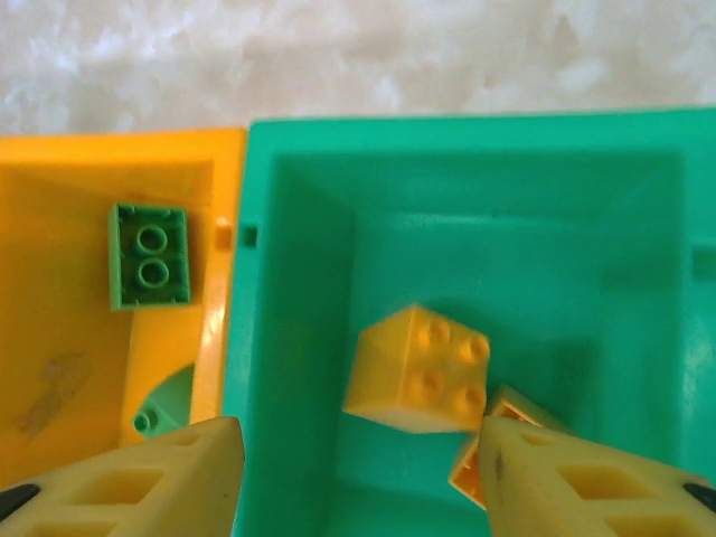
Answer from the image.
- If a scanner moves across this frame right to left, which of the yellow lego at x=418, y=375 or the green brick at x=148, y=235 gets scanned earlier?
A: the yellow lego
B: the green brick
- A
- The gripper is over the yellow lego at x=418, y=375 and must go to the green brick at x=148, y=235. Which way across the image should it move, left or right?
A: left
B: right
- A
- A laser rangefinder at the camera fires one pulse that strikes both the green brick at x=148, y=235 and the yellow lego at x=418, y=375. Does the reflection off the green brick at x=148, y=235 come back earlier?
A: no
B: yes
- A
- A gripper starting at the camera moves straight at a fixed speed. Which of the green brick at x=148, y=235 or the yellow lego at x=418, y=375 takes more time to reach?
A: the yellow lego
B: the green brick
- B
